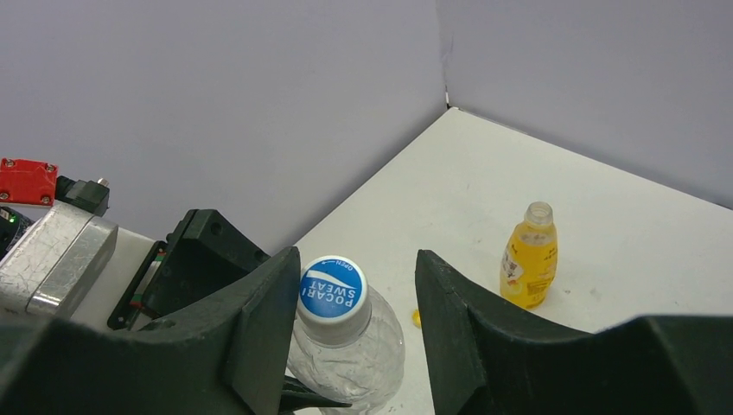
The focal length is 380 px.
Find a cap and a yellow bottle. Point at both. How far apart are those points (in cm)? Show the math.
Cap: pixel (334, 307), depth ≈ 14.3 cm
Yellow bottle: pixel (530, 254), depth ≈ 47.0 cm
Gap across the image ≈ 22.1 cm
Depth gap = 47.0 - 14.3 = 32.7 cm
Total distance = √(gap across the image² + depth gap²) = √(22.1² + 32.7²) = 39.5 cm
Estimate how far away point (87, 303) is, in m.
0.172
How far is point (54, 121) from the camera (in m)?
0.430
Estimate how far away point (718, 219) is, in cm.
59.1
